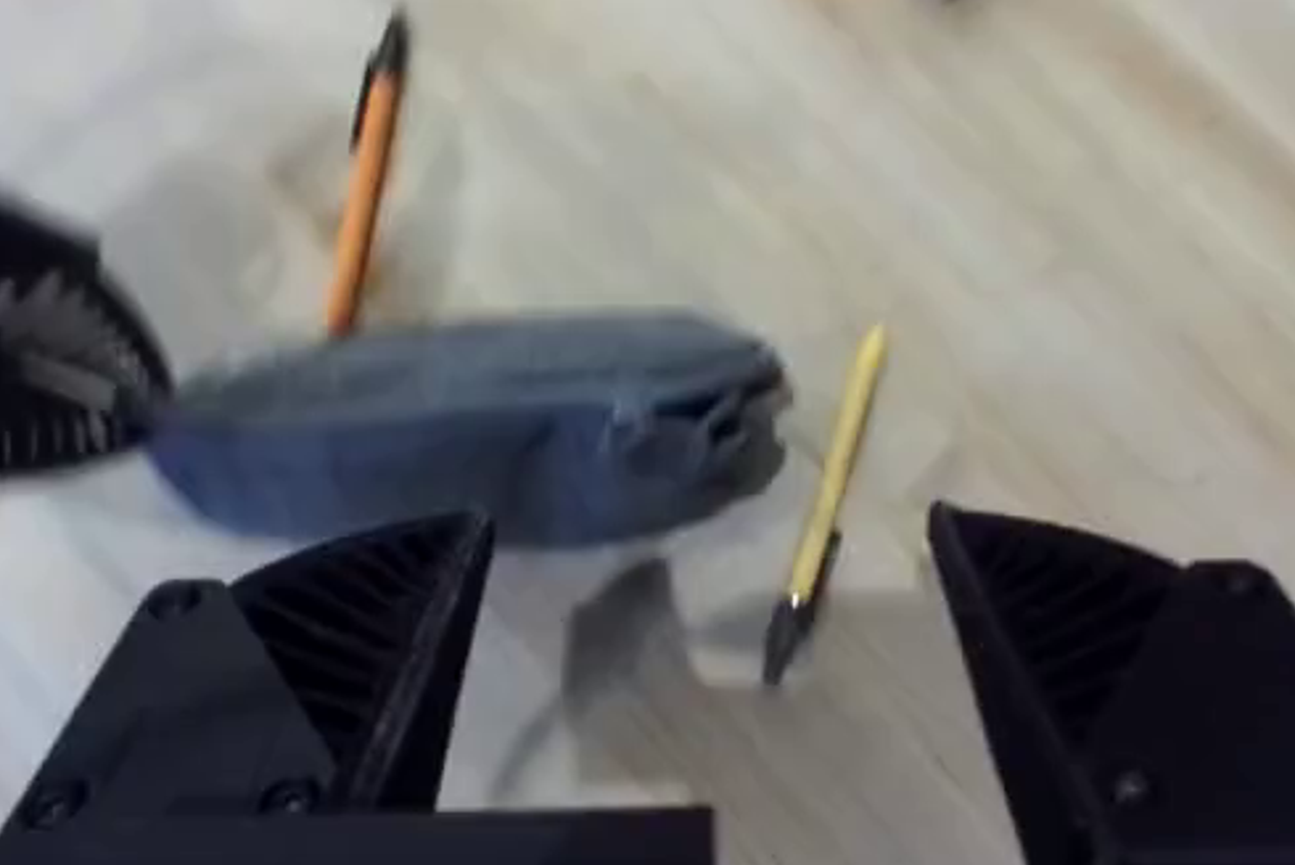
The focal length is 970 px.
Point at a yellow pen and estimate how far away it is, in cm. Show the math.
Location: (796, 609)
Opposite edges: (771, 685), (884, 329)
Span in the image = sqrt((884 - 771)^2 + (685 - 329)^2) = 374 px
Real span ≈ 14.5 cm
Depth = focal length * real span / span in the image = 970 * 14.5 / 374 = 37.6 cm
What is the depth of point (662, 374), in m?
0.310
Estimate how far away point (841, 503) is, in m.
0.379
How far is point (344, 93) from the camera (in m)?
0.419
